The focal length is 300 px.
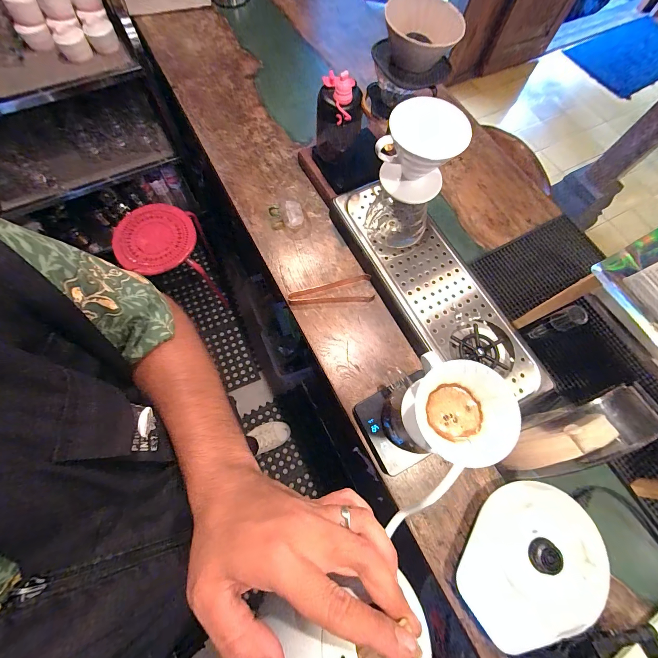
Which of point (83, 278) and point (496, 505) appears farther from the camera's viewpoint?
point (496, 505)

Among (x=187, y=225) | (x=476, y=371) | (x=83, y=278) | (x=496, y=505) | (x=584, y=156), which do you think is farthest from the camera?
(x=584, y=156)

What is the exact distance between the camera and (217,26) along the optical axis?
2.805ft

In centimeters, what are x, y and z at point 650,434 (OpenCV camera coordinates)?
(40.3, 13.2, 37.3)

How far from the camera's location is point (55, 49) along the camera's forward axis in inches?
33.87

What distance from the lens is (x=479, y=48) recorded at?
173.6cm

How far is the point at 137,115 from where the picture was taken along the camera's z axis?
3.711 ft

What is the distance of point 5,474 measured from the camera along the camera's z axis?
0.151 meters

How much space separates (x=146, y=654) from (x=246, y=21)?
1.358m

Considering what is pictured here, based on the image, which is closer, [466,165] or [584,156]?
[466,165]

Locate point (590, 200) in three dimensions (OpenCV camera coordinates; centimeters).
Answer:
(118.9, -58.7, 135.5)

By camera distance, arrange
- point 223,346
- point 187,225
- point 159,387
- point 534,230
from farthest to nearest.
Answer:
1. point 223,346
2. point 187,225
3. point 534,230
4. point 159,387

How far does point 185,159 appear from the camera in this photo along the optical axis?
122.3cm

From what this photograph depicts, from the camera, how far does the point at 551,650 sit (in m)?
0.393

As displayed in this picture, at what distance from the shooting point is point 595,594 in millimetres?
421

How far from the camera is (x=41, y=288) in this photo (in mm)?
196

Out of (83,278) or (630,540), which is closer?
(83,278)

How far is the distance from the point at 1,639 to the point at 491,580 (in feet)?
1.733

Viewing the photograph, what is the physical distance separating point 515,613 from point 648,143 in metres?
1.583

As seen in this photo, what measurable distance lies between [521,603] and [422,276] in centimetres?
51.3

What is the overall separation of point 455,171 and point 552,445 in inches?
23.50

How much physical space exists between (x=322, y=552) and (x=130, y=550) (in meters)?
0.160

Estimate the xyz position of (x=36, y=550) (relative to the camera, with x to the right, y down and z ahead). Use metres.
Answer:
(-0.160, 0.121, 0.163)
